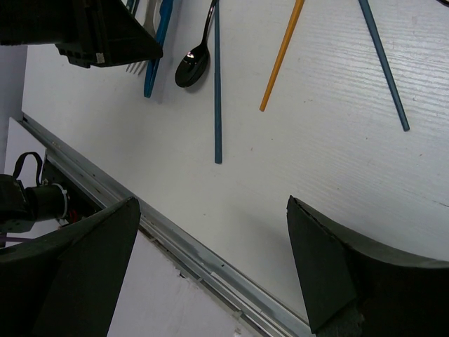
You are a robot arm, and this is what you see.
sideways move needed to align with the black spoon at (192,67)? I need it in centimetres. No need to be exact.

Left 3 cm.

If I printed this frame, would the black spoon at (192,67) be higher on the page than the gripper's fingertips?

Yes.

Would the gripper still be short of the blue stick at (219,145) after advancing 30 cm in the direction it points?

No.

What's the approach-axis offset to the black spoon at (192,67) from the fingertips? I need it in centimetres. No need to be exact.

~21 cm.

